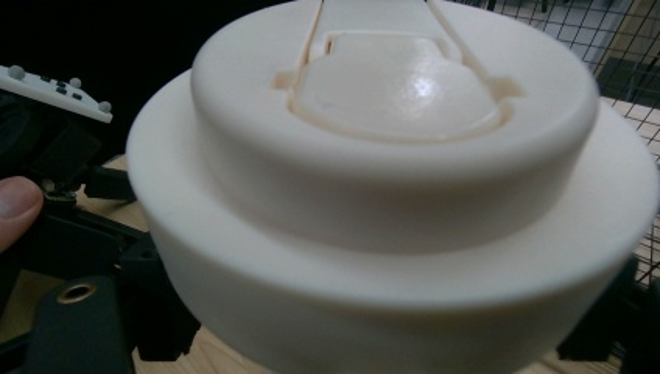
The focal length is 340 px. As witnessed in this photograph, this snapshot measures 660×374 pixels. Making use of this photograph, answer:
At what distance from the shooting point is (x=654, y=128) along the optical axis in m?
0.35

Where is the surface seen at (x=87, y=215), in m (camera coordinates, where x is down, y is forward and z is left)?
(0.016, 0.179, 0.128)

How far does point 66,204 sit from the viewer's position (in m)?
0.18

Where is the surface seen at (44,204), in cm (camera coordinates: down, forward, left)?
(0.9, 16.2, 13.7)

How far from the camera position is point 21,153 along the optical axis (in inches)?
5.91

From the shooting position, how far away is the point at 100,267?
0.572ft

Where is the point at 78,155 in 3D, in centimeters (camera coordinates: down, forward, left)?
(-1.7, 17.6, 13.2)

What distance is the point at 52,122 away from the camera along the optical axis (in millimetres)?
162

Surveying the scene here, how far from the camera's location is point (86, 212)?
0.593ft

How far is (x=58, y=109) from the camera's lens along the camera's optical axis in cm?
16.2

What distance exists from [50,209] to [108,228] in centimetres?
2.6

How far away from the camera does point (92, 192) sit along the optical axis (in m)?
0.24

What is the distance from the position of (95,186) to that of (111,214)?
0.162 feet

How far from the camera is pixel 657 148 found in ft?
1.07

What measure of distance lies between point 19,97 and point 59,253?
2.90 inches
